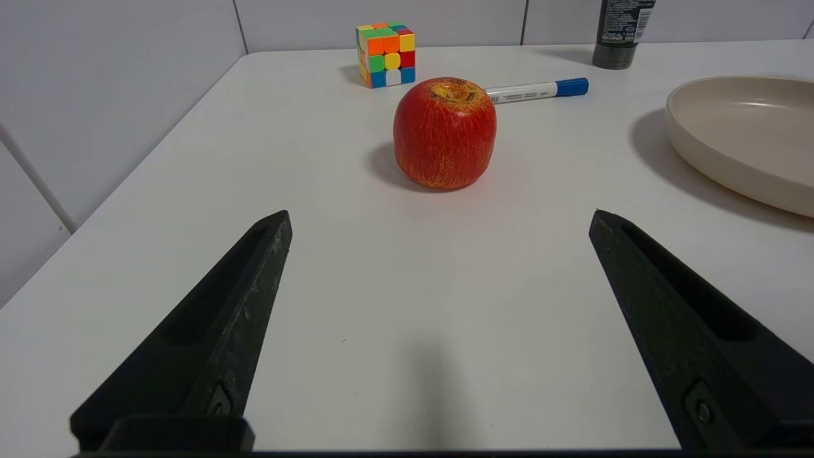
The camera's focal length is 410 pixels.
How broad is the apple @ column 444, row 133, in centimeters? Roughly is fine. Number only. 8
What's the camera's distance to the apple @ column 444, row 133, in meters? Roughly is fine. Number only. 0.29
